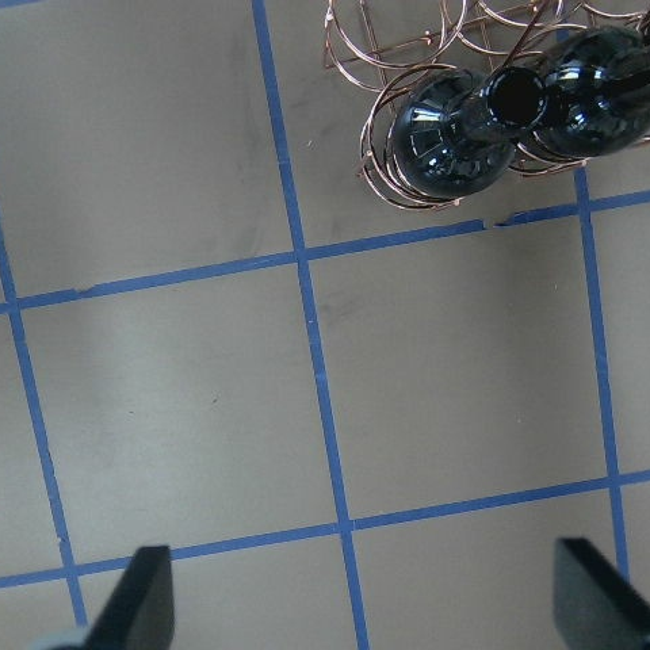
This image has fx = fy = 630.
does the tool need to go right to center on the bottle mouths at column 516, row 98
Write 1 for yes and 0 for no.
Answer:
1
Looking down the gripper's axis, how far ahead of the tips is the bottle mouths at column 516, row 98? Roughly is fine.
Answer:
Approximately 11 cm.
